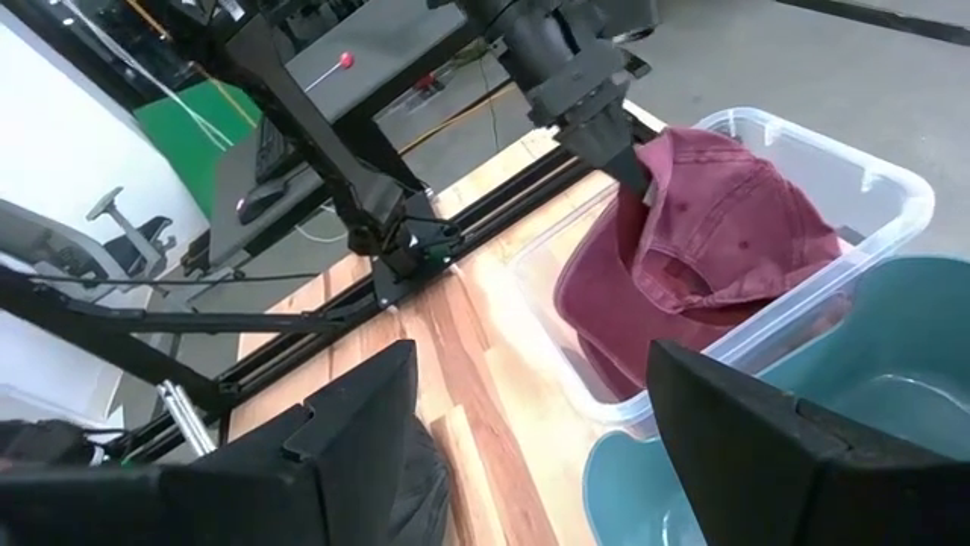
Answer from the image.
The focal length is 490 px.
In the camera image, if the gripper moves a little to the left, is it moving toward or away from the maroon hat at (x=678, y=266)? -> away from
A hand reaching in from which edge of the photo is more likely to knock the maroon hat at (x=678, y=266), left or right? -> right
